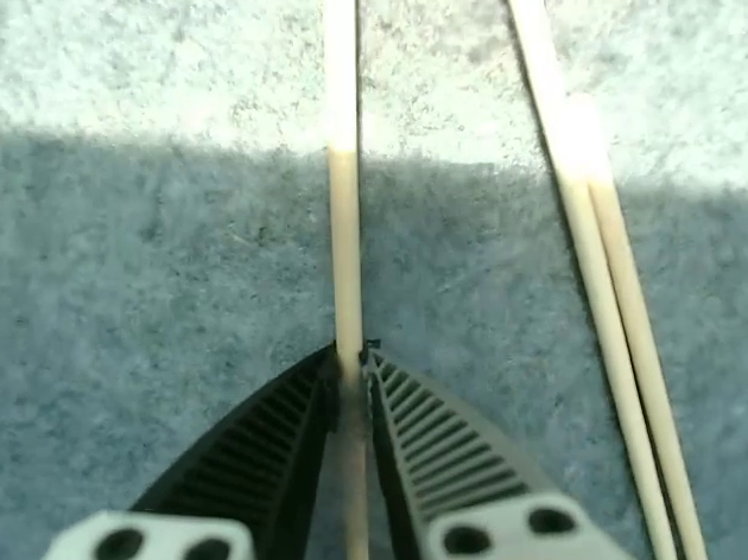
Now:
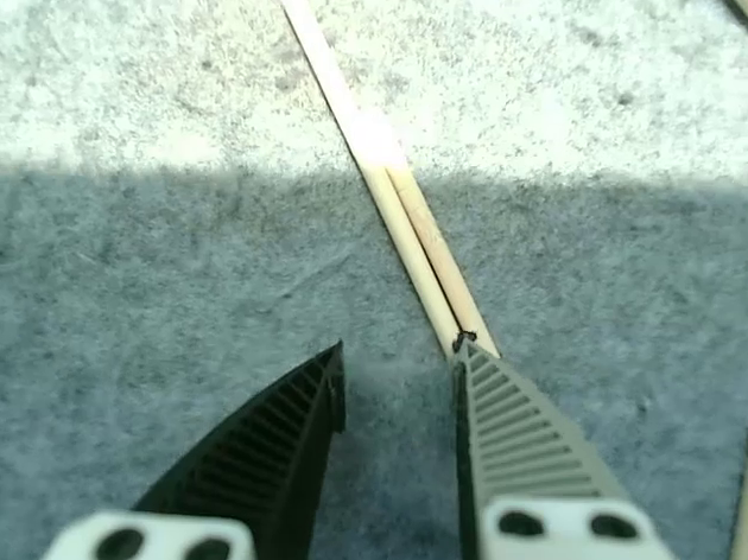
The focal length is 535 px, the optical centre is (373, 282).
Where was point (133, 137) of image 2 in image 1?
[296, 109]
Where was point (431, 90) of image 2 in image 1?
[652, 72]
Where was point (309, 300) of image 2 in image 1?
[469, 296]
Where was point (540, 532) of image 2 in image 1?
on the gripper
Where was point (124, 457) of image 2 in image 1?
hidden
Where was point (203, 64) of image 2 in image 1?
[384, 25]
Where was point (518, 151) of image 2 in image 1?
[736, 150]
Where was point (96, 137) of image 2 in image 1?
[253, 107]
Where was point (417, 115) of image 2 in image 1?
[628, 101]
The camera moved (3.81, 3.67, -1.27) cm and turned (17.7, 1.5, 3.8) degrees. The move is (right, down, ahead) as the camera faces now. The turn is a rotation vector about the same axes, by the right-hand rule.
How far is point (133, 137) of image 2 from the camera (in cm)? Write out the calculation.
Match in image 1: (296, 109)
Lens distortion: small
Without the rotation = (296, 109) rotated by (-17.7, -1.5, -3.8) degrees = (280, 285)
Disparity in y = 285 − 137 = 148 px
Pixels from centre = 285 − 282 = 3 px
Depth = (focal length × move down − pixels from centre × move ahead) / disparity = (535 × 3.67 − 3 × (-1.27)) / 148 = (1963.45 − (-3.81)) / 148 = 1967.26 / 148 = 13.3 cm
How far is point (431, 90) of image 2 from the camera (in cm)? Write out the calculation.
Match in image 1: (652, 72)
Lens distortion: small
Without the rotation = (652, 72) rotated by (-17.7, -1.5, -3.8) degrees = (607, 233)
Disparity in x = 607 − 431 = 176 px
Pixels from centre = 607 − 373 = 234 px
Depth = (focal length × move right − pixels from centre × move ahead) / disparity = (535 × 3.81 − 234 × (-1.27)) / 176 = (2038.35 − (-297.18)) / 176 = 2335.53 / 176 = 13.3 cm
